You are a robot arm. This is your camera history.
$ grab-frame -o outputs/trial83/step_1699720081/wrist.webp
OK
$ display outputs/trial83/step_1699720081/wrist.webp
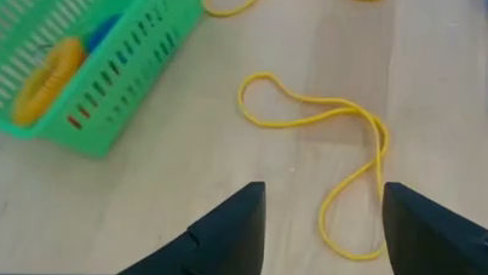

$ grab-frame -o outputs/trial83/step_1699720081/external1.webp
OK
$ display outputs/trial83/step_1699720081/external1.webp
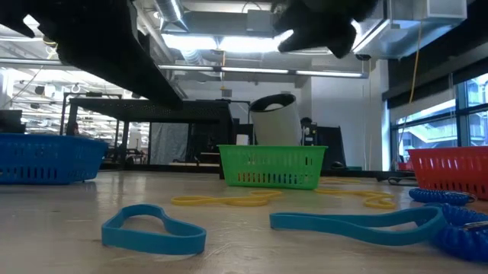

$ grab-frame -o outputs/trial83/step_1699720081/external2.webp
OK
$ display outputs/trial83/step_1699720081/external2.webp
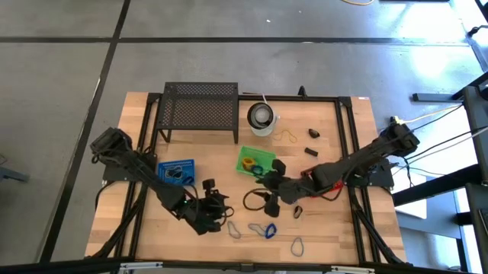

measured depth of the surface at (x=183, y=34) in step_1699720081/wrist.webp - 10.4 in
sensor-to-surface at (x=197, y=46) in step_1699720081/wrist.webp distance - 10.4 in
